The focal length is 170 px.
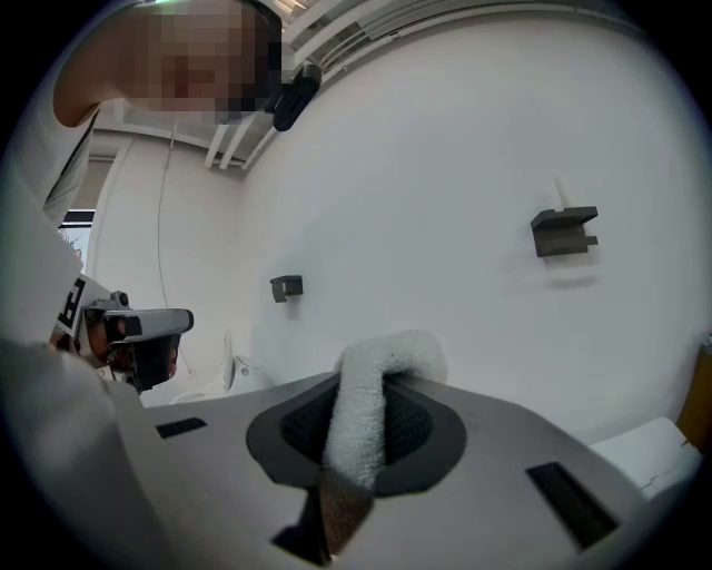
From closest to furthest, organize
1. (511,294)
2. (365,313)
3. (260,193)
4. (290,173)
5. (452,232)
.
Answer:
(511,294) → (452,232) → (365,313) → (290,173) → (260,193)

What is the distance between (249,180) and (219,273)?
1.190 m

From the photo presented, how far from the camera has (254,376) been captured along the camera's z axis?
95.5cm

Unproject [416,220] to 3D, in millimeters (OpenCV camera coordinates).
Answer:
(208, -241, 551)

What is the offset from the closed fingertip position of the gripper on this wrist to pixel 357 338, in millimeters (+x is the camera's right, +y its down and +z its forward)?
(5, 169, 610)

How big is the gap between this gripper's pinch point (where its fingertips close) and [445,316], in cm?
49.5

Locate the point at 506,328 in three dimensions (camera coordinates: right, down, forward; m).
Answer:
(0.443, 0.120, 0.393)

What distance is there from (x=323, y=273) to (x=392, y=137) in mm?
725

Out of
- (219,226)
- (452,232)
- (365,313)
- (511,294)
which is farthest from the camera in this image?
(219,226)

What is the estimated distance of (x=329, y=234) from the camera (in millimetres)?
803

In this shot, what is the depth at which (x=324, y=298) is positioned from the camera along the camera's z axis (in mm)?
837

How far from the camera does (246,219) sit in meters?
1.591

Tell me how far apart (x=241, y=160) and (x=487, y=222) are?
269.3 cm

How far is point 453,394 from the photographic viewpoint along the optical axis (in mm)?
66

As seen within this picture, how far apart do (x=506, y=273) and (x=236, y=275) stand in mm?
2293

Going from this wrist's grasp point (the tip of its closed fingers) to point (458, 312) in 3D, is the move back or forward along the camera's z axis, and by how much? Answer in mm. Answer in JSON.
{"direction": "forward", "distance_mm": 374}

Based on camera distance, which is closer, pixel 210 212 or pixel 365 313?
pixel 365 313

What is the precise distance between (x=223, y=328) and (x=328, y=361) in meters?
1.500

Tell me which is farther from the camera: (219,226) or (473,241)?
(219,226)

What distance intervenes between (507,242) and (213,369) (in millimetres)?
2434

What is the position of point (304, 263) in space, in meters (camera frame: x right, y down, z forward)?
(-0.311, -0.147, 0.931)

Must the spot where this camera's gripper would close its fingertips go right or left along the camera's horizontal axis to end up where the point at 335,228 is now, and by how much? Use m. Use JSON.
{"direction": "left", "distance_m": 0.103}

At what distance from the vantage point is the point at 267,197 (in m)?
1.264

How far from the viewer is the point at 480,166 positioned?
407mm

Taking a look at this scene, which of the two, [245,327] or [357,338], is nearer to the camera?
[357,338]

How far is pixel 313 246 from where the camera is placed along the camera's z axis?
0.880 metres

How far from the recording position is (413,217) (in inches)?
21.95
